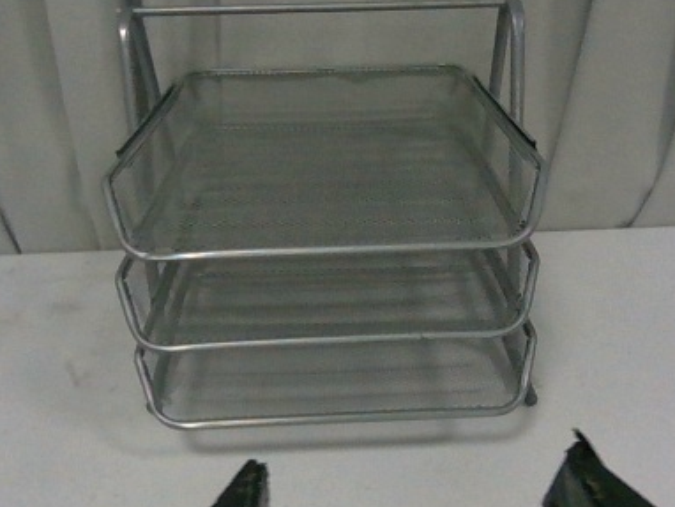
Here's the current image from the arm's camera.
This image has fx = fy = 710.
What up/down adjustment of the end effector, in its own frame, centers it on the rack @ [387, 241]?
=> Go 102 millimeters down.
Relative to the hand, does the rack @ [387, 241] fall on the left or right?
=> Right, judging by the image.
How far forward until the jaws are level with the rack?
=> About 302 millimeters, forward only.
